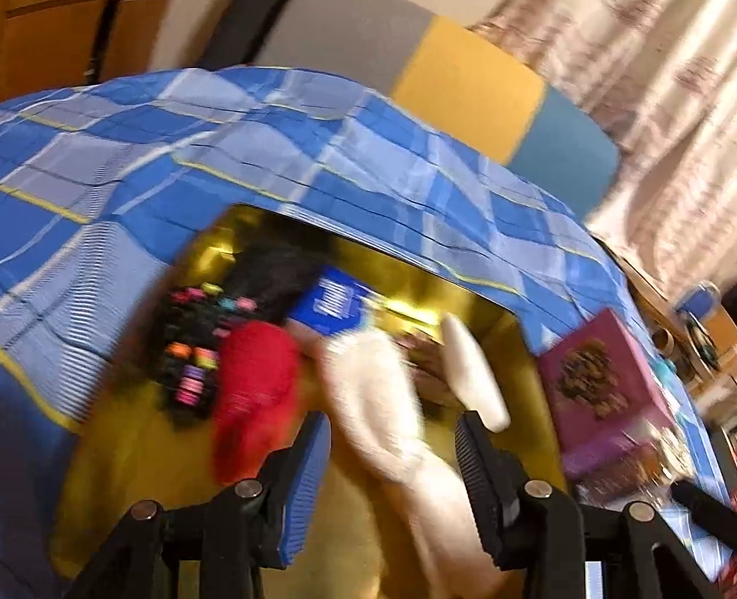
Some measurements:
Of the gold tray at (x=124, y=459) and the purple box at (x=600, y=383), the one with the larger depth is the purple box.
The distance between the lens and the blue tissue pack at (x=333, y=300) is 0.26 m.
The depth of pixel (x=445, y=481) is 0.18 m.
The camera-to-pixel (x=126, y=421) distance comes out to 0.16 m.
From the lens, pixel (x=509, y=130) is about 0.89 m away.
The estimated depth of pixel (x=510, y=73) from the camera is 0.82 m.
